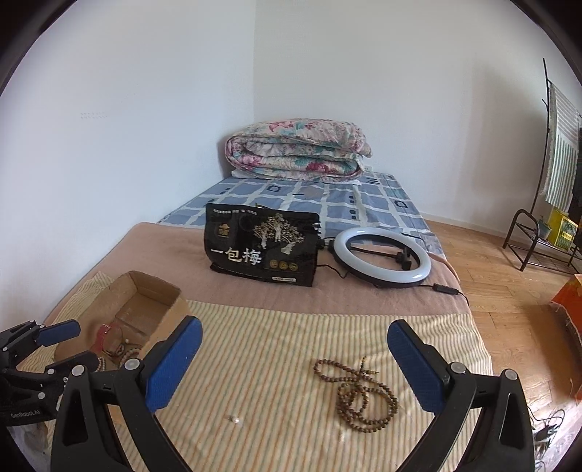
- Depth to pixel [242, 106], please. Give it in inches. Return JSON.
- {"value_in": 48}
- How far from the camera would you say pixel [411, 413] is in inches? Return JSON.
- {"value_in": 9}
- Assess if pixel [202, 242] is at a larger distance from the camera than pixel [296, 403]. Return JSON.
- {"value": true}
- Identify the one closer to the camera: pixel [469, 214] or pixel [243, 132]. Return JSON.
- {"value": "pixel [243, 132]"}
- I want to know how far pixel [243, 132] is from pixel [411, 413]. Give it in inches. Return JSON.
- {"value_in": 48}
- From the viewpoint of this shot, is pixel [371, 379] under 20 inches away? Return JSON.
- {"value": true}
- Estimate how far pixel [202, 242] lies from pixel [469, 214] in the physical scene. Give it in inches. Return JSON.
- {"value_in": 75}
